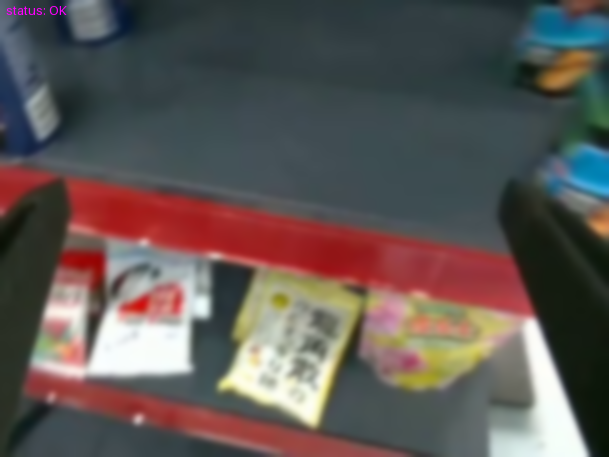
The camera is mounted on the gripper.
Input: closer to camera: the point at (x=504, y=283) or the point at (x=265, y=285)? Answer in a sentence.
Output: Looking at the point at (x=504, y=283) and the point at (x=265, y=285), the camera sits closer to the point at (x=504, y=283).
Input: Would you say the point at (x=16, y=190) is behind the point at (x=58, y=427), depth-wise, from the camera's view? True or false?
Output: False
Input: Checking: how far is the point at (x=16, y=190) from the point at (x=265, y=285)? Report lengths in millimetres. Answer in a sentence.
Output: The actual distance between the point at (x=16, y=190) and the point at (x=265, y=285) is close to 452 mm.
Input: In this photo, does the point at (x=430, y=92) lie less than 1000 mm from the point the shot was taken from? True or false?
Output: True
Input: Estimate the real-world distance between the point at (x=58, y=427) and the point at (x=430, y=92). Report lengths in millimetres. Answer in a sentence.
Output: The distance from the point at (x=58, y=427) to the point at (x=430, y=92) is 967 mm.
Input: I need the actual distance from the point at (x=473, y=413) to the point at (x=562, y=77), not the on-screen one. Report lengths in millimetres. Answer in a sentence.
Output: The straight-line distance between the point at (x=473, y=413) and the point at (x=562, y=77) is 463 mm.
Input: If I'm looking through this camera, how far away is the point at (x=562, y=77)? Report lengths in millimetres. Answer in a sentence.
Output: From where the picture was taken, the point at (x=562, y=77) is about 434 mm away.
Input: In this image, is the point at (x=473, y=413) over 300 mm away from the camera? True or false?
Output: True
